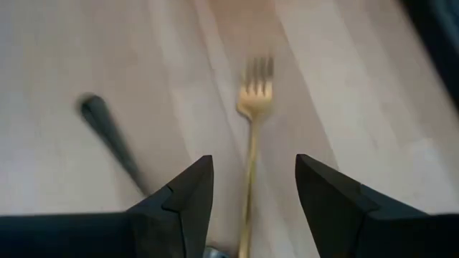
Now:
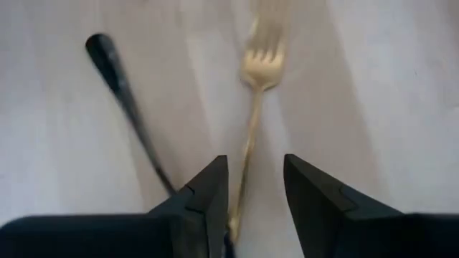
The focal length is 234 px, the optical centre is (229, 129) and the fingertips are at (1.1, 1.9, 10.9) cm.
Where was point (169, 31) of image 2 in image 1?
[156, 87]
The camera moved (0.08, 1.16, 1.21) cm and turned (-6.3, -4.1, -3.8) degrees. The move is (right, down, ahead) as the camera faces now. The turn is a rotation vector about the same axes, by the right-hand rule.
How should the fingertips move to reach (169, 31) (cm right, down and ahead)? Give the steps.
Same point in image 1: (156, 87)
Lens distortion: small
Without the rotation = (156, 87) rotated by (6.3, 4.1, 3.8) degrees = (176, 57)
Shift in y = 57 - 31 = 26 px
Pixels from centre = 57 - 129 = -72 px
Depth = (focal length × move down - pixels from centre × move ahead) / shift = (234 × 1.16 - (-72) × 1.21) / 26 = (271.44 - (-87.12)) / 26 = 358.56 / 26 = 13.8 cm
Right of the camera = (x - centre x) × depth / focal length = (169 - 229) × 13.8 / 234 = -3.5 cm
Down from the camera = (y - centre y) × depth / focal length = (31 - 129) × 13.8 / 234 = -5.8 cm
From the fingertips = (right, down, depth) - fingertips = (-3.5, -5.8, 13.8) - (1.1, 1.9, 10.9) = (-4.6, -7.7, 2.9) cm
Is that point where the fingertips would close? no
